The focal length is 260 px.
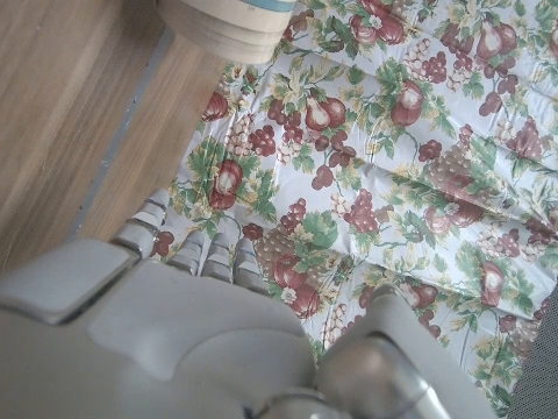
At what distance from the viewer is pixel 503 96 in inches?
24.39

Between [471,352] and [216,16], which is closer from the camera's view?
[216,16]

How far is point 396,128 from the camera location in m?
0.57

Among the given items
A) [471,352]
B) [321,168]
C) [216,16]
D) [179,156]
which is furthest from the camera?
[471,352]

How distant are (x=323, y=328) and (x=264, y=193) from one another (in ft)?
0.95

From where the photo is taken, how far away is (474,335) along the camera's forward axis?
1.991 feet

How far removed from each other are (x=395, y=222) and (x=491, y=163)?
0.24 m

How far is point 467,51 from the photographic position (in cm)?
60.8

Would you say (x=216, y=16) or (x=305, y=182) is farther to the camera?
(x=305, y=182)

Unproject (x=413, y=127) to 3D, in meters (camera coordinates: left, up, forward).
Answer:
(-0.282, 0.159, 0.570)

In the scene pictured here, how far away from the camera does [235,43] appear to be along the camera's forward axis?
0.602ft

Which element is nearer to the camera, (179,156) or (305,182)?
(179,156)

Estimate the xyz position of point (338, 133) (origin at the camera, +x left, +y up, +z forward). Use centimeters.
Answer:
(-12.6, 14.9, 56.4)

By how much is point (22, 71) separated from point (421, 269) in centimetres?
64.8

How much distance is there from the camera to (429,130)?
569 mm

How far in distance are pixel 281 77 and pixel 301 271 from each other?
0.38 m

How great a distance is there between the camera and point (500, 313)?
0.61m

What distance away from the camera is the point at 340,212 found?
55.7 cm

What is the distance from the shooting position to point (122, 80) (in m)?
0.21

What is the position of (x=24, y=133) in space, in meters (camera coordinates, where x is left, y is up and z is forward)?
(0.149, 0.041, 0.144)

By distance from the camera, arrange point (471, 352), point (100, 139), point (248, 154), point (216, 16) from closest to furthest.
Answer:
1. point (216, 16)
2. point (100, 139)
3. point (248, 154)
4. point (471, 352)

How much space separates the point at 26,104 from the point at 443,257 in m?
0.70

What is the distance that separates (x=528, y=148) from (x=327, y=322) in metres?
0.58
